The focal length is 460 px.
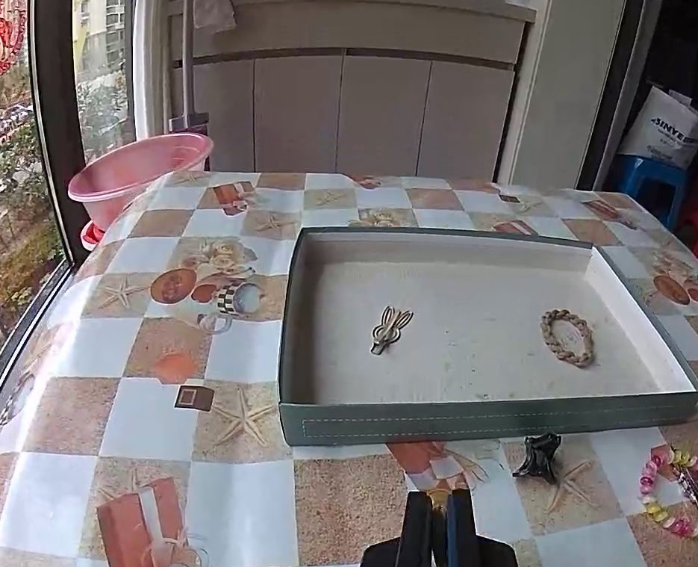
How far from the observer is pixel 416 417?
0.249 meters

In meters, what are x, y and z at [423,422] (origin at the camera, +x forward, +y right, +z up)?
(0.251, 0.042, -0.079)

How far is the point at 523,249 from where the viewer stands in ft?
1.396

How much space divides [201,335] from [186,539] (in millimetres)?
162

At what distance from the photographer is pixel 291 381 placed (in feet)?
0.921

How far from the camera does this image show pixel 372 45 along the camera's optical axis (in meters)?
1.376

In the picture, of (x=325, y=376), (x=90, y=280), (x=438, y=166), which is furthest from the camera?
(x=438, y=166)

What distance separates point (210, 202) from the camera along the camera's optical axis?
534mm

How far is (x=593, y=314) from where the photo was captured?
371 mm

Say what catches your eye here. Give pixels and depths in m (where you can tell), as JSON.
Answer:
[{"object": "pink basin", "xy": [142, 169], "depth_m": 1.203}, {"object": "braided bracelet", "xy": [566, 338]}, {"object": "small metal hair clip", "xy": [389, 329], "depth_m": 0.342}, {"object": "grey-green tray", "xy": [489, 422], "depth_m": 0.252}]

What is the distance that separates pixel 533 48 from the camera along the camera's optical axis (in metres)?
1.307

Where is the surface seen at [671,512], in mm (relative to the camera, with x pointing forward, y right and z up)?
(206, 197, -135)

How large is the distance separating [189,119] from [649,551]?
155.9 cm

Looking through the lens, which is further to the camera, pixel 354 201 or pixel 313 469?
pixel 354 201

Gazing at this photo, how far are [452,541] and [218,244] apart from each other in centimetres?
41.0

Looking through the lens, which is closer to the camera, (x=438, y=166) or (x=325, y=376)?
(x=325, y=376)

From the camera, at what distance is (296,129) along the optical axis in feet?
5.081

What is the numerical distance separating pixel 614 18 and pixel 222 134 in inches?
53.24
